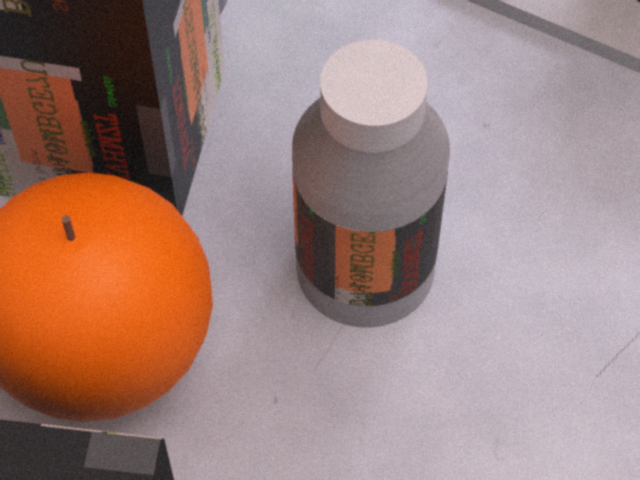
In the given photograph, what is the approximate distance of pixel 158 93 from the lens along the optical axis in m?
0.437

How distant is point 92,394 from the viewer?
16.59 inches

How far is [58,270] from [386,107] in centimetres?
10.4

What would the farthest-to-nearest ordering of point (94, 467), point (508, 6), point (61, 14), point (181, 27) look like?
1. point (508, 6)
2. point (181, 27)
3. point (61, 14)
4. point (94, 467)

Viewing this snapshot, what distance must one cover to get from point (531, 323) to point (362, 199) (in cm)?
9.5

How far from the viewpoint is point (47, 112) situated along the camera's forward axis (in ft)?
1.497

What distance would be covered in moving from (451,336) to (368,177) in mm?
87

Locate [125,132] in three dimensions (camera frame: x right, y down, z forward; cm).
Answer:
(-6.1, -3.4, 45.7)

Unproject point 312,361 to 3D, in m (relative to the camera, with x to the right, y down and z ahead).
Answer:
(-0.002, 0.040, 0.474)

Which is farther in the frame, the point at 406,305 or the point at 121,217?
the point at 406,305

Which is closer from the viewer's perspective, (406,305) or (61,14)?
(61,14)

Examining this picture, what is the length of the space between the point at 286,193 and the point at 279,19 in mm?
78

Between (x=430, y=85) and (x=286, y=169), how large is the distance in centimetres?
6.4

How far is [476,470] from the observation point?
45.5 centimetres

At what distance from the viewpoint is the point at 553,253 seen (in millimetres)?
495

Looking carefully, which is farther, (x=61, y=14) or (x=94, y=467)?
(x=61, y=14)

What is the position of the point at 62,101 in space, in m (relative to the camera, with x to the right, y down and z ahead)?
(-0.080, -0.043, 0.449)

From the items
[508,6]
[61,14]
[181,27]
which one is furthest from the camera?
[508,6]

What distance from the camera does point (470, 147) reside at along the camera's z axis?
518 millimetres

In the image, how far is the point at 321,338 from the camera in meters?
0.479

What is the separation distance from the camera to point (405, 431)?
461mm

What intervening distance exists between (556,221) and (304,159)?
11.7 centimetres

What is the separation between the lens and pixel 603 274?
491 millimetres
